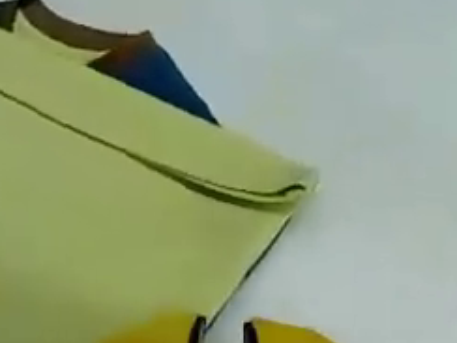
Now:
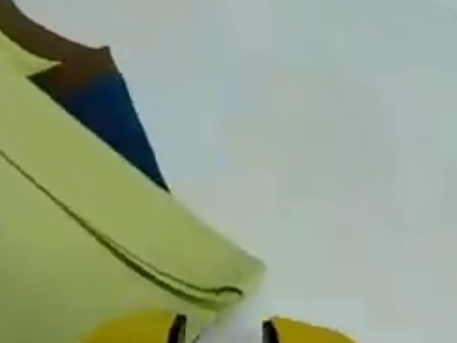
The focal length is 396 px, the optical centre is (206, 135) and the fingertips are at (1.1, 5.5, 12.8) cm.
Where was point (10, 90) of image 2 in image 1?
[71, 77]
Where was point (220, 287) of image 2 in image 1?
[284, 188]
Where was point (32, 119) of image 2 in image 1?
[97, 95]
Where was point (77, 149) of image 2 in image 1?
[140, 112]
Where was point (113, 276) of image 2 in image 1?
[187, 205]
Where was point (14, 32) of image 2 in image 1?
[58, 35]
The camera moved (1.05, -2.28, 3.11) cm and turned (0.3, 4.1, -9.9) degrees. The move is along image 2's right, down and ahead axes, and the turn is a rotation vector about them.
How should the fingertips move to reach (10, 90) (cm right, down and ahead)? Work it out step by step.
Match in image 1: (71, 77)
Lens distortion: too large to triangulate
Depth by eye ≈ 18.0 cm
Right of the camera ≈ -9.9 cm
Down from the camera ≈ -2.3 cm
Offset = (right, down, depth) - fingertips = (-9.9, -2.3, 18.0) - (1.1, 5.5, 12.8) = (-11.0, -7.8, 5.2) cm
If I closed now, would that point be between the fingertips? no
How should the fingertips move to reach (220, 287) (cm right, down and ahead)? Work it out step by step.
Match in image 1: (284, 188)
Lens distortion: small
Corrected for the turn = (284, 188) rotated by (-0.3, -4.1, 9.9) degrees = (245, 200)
Shift in y = 200 - 287 = -87 px
Pixels from centre = 200 - 135 = 65 px
Depth = (focal length × move down - pixels from centre × move ahead) / shift = (396 × (-2.28) - 65 × 3.11) / (-87) = (-902.88 - 202.15) / (-87) = -1105.03 / (-87) = 12.7 cm
Right of the camera ≈ 0.4 cm
Down from the camera ≈ 5.1 cm
Offset = (right, down, depth) - fingertips = (0.4, 5.1, 12.7) - (1.1, 5.5, 12.8) = (-0.7, -0.4, -0.1) cm
If I closed now, would that point be between the fingertips? yes
